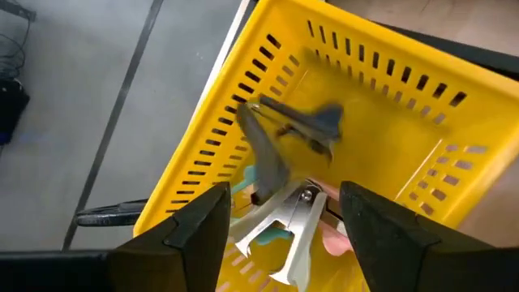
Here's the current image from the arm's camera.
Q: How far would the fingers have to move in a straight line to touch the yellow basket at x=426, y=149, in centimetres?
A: approx 8.3 centimetres
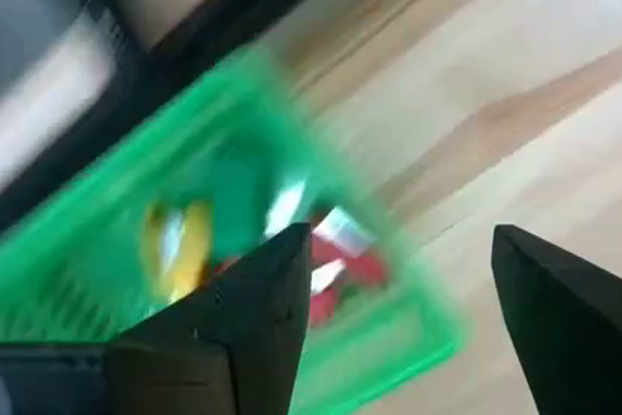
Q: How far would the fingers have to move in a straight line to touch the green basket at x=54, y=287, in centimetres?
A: approx 16.3 centimetres
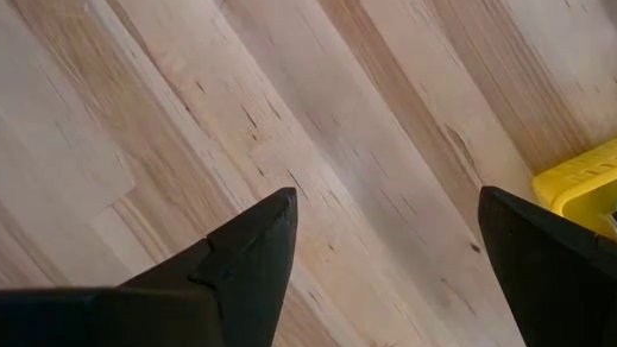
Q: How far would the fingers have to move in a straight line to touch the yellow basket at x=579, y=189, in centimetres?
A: approx 9.0 centimetres
